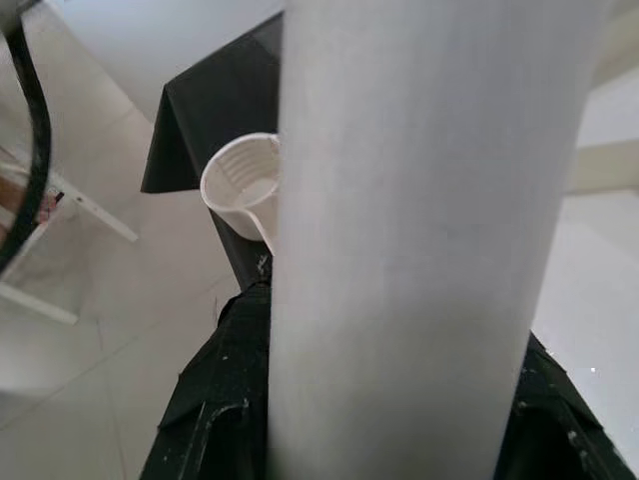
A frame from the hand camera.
Work out how far the corner socket at (245, 185) is from the spot at (537, 55). (Unit: cm) Return JSON.
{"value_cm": 30}

So how far is the spot at (534, 391) from the spot at (223, 393)? (Unit: cm) Return JSON.
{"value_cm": 5}

From this vantage point, how far off is the spot at (486, 374)? (Unit: cm) Return JSON.
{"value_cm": 5}

